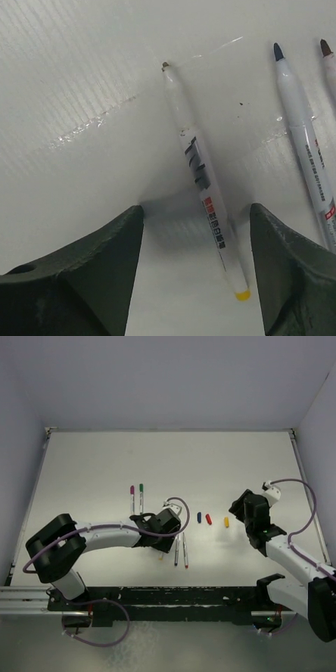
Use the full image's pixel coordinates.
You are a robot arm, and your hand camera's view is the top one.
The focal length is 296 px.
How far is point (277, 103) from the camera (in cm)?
13.3
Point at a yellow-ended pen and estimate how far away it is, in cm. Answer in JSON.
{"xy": [198, 169], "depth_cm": 13.7}
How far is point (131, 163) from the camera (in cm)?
14.0
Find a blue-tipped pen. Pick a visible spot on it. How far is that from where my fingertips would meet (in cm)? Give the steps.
Where the fingertips would meet: at (196, 210), depth ≈ 14.8 cm
Blue-tipped pen: at (308, 158), depth ≈ 13.5 cm
Forward = object depth - fingertip depth = 13.5 - 14.8 = -1.3 cm
Right of the fingertips ≈ 5.2 cm
Down from the fingertips ≈ -2.6 cm
Distance = √(forward² + right² + down²) = √((-1.3)² + 5.2² + (-2.6)²) = 6.0 cm
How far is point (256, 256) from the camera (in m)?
0.128
